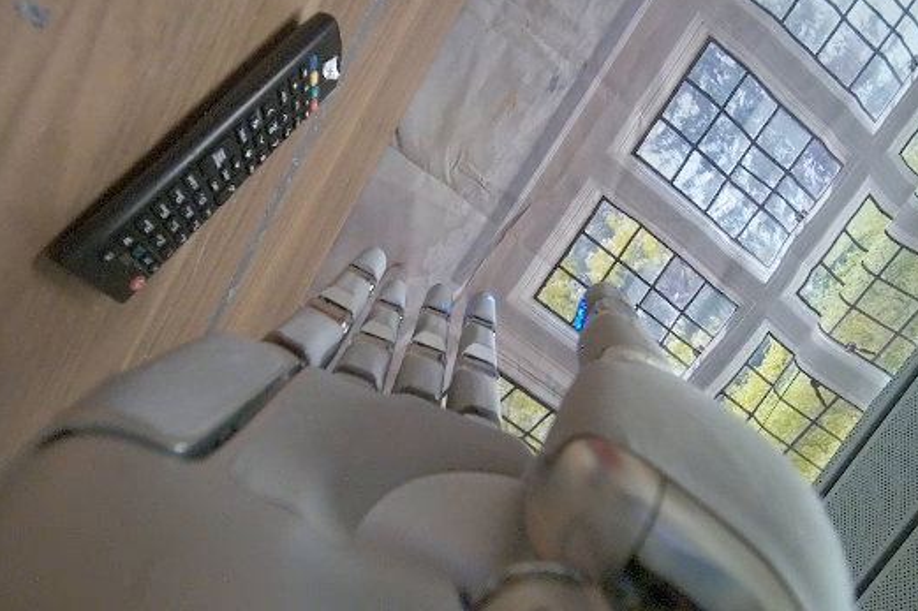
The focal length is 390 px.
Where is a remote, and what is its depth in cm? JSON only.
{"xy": [129, 231], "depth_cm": 15.7}
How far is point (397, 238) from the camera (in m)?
0.566
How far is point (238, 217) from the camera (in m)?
0.267
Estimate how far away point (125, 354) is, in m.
0.231
